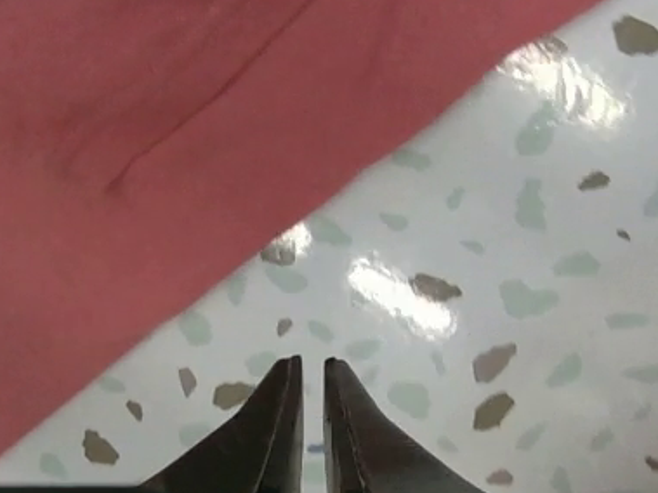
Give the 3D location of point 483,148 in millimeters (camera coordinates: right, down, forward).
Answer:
(53, -33, 237)

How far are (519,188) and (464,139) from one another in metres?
0.027

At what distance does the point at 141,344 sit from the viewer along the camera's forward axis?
0.893ft

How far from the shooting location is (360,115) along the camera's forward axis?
0.235 m

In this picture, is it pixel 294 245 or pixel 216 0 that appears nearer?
pixel 216 0

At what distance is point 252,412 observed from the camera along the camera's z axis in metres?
0.113

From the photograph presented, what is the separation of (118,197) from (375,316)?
0.106 metres

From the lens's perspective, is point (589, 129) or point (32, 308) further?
point (32, 308)

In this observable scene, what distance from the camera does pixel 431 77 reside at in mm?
229

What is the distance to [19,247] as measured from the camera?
0.259m

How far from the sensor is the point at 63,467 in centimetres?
29.7

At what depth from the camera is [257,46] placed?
225 mm

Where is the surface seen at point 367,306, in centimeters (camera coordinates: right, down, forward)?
(1.4, 2.3, 26.1)

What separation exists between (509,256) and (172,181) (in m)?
0.125

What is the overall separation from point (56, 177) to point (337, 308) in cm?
11.4

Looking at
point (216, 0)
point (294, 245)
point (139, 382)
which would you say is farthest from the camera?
point (139, 382)

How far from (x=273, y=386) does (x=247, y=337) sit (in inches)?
5.65

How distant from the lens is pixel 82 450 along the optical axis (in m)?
0.293

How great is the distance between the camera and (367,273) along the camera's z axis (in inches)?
10.07

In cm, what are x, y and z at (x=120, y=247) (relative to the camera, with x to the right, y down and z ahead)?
(-7.9, 0.0, 25.7)

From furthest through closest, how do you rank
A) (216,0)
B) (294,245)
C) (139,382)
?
(139,382) > (294,245) > (216,0)

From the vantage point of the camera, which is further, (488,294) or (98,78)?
(488,294)

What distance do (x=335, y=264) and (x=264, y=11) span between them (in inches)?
3.59
